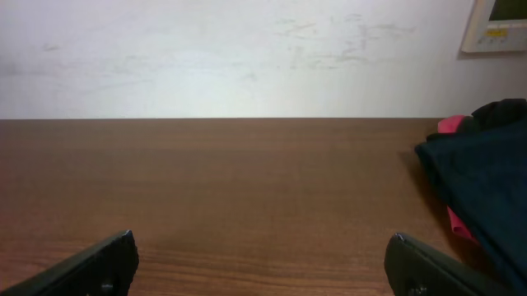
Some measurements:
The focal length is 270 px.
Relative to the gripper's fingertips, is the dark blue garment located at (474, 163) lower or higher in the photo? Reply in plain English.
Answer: In the photo, the dark blue garment located at (474, 163) appears higher than the gripper's fingertips.
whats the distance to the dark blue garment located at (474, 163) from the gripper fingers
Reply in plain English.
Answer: roughly 40.6 cm
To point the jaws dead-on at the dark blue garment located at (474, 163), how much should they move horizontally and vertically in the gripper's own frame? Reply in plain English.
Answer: Go 29.7 cm to the right and 10.3 cm down.
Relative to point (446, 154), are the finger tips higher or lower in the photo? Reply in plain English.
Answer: In the photo, the finger tips appear lower than point (446, 154).
